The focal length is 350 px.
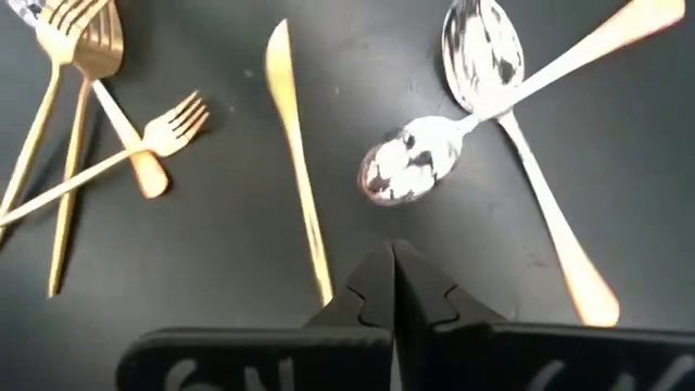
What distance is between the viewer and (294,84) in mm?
219

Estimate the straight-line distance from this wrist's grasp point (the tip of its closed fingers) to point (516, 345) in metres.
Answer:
0.074

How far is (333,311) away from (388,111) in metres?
0.169

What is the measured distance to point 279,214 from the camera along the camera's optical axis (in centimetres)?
22.8

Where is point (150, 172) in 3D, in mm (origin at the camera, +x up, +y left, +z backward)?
(17, 132, -231)

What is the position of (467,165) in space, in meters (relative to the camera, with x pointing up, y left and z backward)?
(0.019, -0.070, -0.210)

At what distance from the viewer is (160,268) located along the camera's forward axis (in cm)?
24.2

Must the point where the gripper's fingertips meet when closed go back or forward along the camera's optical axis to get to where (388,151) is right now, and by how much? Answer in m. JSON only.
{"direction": "forward", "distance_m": 0.100}

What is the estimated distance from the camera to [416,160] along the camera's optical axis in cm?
20.3

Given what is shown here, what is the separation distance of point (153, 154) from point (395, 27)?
0.578ft

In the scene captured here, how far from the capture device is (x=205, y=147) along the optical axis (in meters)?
0.230

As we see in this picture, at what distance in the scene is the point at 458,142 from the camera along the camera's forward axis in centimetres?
19.6

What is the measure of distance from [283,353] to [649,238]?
246mm

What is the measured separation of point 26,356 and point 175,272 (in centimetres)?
14.2

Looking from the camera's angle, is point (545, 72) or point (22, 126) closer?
point (545, 72)

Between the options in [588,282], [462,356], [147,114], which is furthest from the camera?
[147,114]

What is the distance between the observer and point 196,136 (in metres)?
0.230

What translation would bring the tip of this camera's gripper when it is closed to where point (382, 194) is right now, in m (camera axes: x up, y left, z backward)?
(0.020, -0.009, -0.108)

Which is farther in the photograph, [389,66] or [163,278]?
[163,278]

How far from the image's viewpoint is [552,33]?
19.8 cm

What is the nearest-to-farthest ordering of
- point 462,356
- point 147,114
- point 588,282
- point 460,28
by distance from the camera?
point 462,356, point 460,28, point 588,282, point 147,114

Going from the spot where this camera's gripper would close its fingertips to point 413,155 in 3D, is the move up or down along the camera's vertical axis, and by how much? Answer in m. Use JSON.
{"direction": "up", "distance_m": 0.042}

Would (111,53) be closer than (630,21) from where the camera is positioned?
No

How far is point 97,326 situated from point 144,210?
0.096m

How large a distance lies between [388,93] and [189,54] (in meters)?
0.131

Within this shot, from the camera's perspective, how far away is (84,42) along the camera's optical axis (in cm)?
21.1

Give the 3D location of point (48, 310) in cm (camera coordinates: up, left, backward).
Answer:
(-8.3, 22.3, -25.6)
